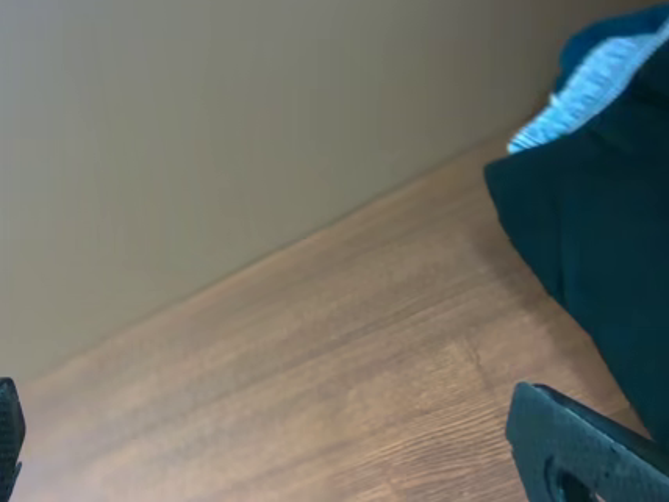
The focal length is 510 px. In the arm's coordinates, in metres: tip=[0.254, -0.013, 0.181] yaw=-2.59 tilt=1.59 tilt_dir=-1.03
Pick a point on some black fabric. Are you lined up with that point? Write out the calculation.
Black fabric: pixel (641, 202)
Where the gripper would land if lowered straight down: below the picture
Gap right in the picture ≈ 0.179 m
Gap up in the picture ≈ 0.230 m
Picture right, in the arm's axes = (cos(yaw), sin(yaw)) = (cos(-2.59), sin(-2.59)) = (-0.852, -0.524)
Picture up, in the arm's axes = (-sin(yaw), cos(yaw)) = (0.524, -0.852)
Move = gap right × picture right + gap up × picture up = 0.179 × (-0.852, -0.524) + 0.230 × (0.524, -0.852) = (-0.032, -0.290) m
Target = tip + move = (0.254, -0.013) + (-0.032, -0.290) = (0.222, -0.303) m
Distance to move = √((-0.032)² + (-0.290)²) = 0.292 m
Lined up (within 0.02 m)? 0.292 ≥ 0.02, so no
